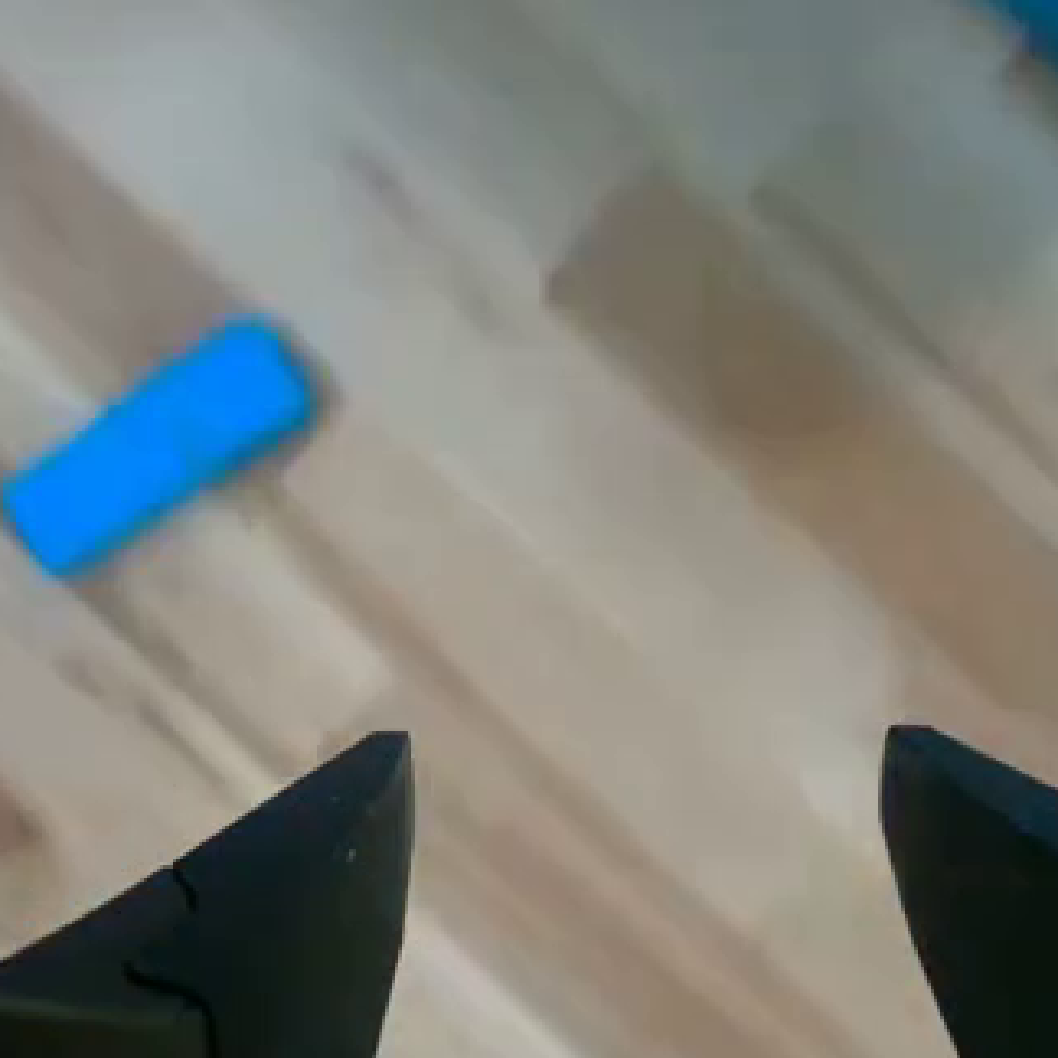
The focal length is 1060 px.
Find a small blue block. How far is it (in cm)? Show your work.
Location: (223, 403)
Edge pixels: (17, 537), (291, 358)
Size in pixels = sqrt((291 - 17)^2 + (537 - 358)^2) = 327 px
Actual size ≈ 7.9 cm
Depth = focal length * actual size / size in pixels = 1060 * 7.9 / 327 = 25.6 cm
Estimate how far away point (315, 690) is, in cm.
26.0
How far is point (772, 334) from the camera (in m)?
0.228
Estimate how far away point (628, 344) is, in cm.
23.4
